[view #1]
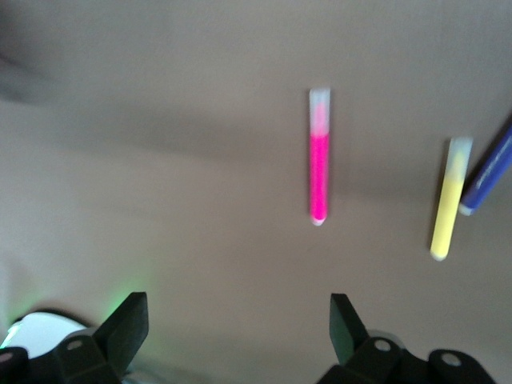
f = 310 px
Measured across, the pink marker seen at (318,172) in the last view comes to 0.017 metres.
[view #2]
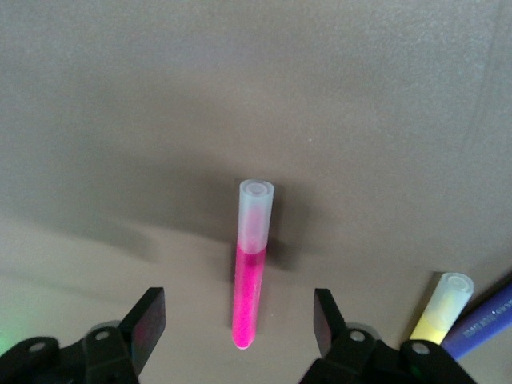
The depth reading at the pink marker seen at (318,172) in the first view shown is 0.277 metres.
